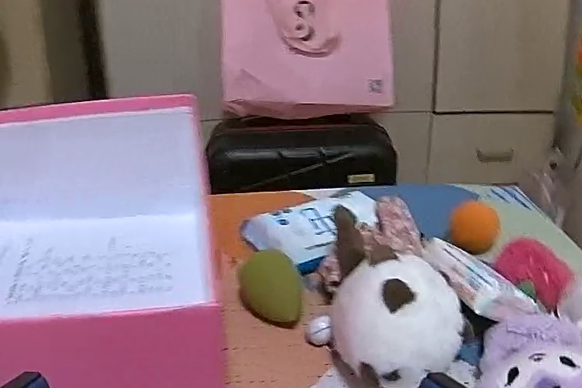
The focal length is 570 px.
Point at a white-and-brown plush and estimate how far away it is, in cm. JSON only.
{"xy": [393, 330], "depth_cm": 27.9}
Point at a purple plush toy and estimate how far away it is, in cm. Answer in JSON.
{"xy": [555, 376], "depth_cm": 25.3}
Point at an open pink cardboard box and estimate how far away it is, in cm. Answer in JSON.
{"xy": [8, 353], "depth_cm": 20.6}
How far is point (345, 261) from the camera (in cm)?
35.6
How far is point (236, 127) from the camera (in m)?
1.08
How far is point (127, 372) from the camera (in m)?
0.21
